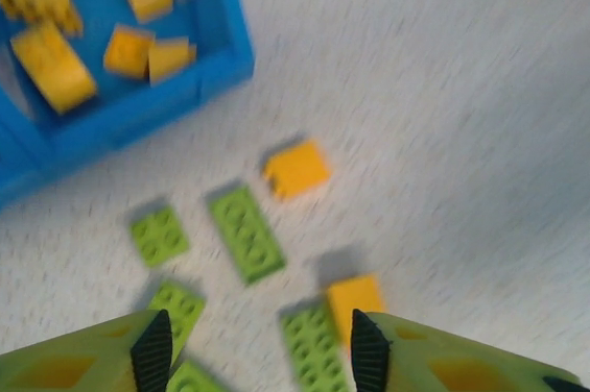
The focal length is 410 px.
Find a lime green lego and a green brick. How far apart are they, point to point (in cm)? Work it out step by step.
Lime green lego: pixel (310, 339), depth ~ 26.6 cm
Green brick: pixel (252, 245), depth ~ 28.2 cm
Gap across the image ~ 7.1 cm
Depth gap = 28.2 - 26.6 = 1.6 cm
Distance = sqrt(gap across the image**2 + depth gap**2) = sqrt(7.1**2 + 1.6**2) = 7.3 cm
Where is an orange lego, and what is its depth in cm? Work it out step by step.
Position in the image: (299, 168)
Edge pixels: (270, 182), (323, 157)
Apparent size = sqrt((323 - 270)**2 + (182 - 157)**2) = 59 px
Physical size ~ 4.2 cm
Distance from the camera = focal length * physical size / apparent size = 410 * 4.2 / 59 = 29.2 cm
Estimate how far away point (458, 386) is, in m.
0.070
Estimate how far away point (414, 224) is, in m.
0.300
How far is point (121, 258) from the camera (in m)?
0.283
